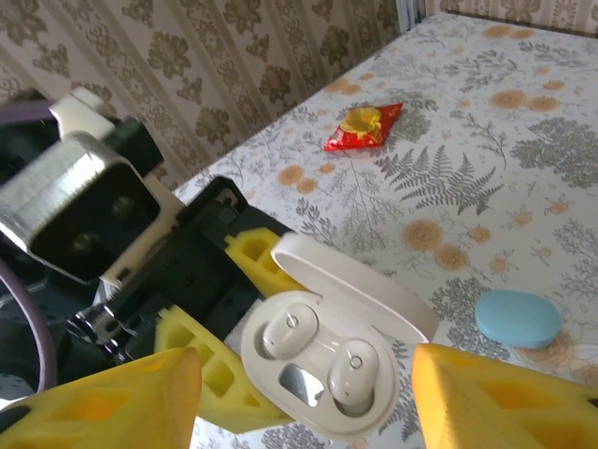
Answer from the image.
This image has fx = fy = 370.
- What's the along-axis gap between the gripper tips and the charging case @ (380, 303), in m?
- 0.014 m
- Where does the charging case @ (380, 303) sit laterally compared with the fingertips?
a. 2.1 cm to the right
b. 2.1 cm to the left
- a
